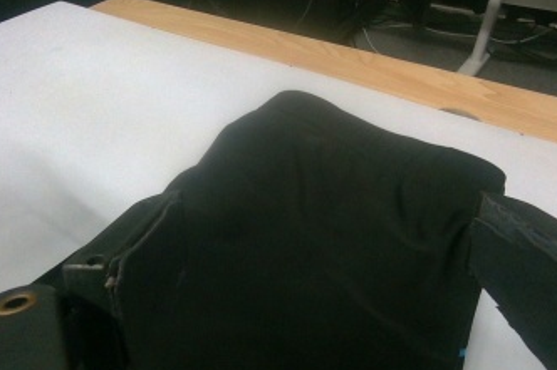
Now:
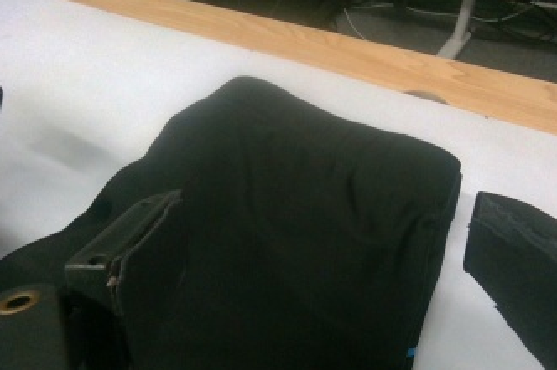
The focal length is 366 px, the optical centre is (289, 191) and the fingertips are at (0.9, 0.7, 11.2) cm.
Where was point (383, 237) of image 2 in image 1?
[432, 243]
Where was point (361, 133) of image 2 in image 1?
[409, 145]
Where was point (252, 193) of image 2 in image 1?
[304, 200]
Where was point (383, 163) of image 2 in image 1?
[430, 173]
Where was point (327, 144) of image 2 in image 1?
[376, 155]
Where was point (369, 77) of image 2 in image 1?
[404, 94]
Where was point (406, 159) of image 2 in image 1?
[453, 171]
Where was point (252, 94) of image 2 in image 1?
[301, 106]
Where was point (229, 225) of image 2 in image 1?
[282, 229]
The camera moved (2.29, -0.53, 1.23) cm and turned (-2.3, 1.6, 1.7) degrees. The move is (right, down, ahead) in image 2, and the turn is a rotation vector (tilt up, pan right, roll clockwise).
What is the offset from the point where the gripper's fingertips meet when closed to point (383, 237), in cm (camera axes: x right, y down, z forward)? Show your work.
In image 1: (432, 243)
Lens distortion: small
Corrected for the turn = (432, 243) rotated by (2.3, -1.6, -1.7) degrees = (421, 224)
Disparity in x = 421 - 383 = 38 px
Pixels from centre = 421 - 289 = 132 px
Depth = (focal length · move right - pixels from centre · move ahead) / disparity = (366 · 2.29 - 132 · 1.23) / 38 = (838.14 - 162.36) / 38 = 675.78 / 38 = 17.8 cm
Right of the camera = (x - centre x) · depth / focal length = (383 - 289) · 17.8 / 366 = 4.6 cm
Down from the camera = (y - centre y) · depth / focal length = (237 - 191) · 17.8 / 366 = 2.2 cm
From the fingertips = (right, down, depth) - fingertips = (4.6, 2.2, 17.8) - (0.9, 0.7, 11.2) = (3.7, 1.5, 6.6) cm
Between the fingers? no
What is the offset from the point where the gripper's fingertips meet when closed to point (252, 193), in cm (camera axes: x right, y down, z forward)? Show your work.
In image 1: (304, 200)
Lens distortion: small
Corrected for the turn = (304, 200) rotated by (2.3, -1.6, -1.7) degrees = (294, 185)
Disparity in x = 294 - 252 = 42 px
Pixels from centre = 294 - 289 = 5 px
Depth = (focal length · move right - pixels from centre · move ahead) / disparity = (366 · 2.29 - 5 · 1.23) / 42 = (838.14 - 6.15) / 42 = 831.99 / 42 = 19.8 cm
Right of the camera = (x - centre x) · depth / focal length = (252 - 289) · 19.8 / 366 = -2.0 cm
Down from the camera = (y - centre y) · depth / focal length = (193 - 191) · 19.8 / 366 = 0.1 cm
From the fingertips = (right, down, depth) - fingertips = (-2.0, 0.1, 19.8) - (0.9, 0.7, 11.2) = (-2.9, -0.6, 8.6) cm
Between the fingers? no
